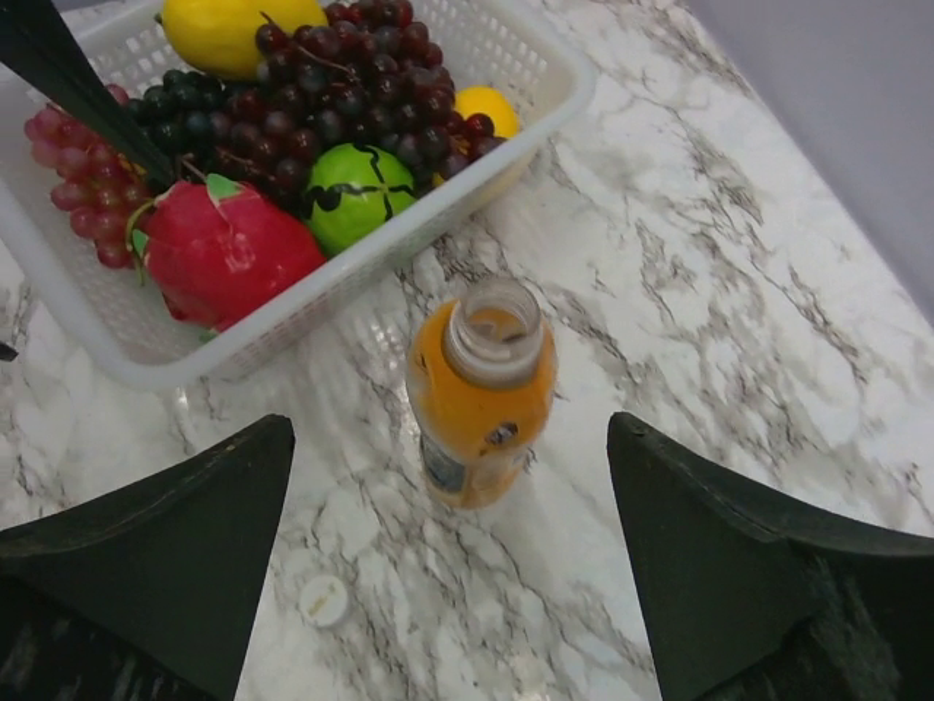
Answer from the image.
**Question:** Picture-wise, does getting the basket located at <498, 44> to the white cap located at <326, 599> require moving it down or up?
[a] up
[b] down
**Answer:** b

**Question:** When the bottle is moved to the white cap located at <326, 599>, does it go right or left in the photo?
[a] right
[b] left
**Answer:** b

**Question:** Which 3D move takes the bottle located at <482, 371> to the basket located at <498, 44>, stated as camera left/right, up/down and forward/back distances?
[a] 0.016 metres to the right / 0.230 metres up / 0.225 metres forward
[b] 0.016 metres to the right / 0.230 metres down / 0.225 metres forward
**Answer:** a

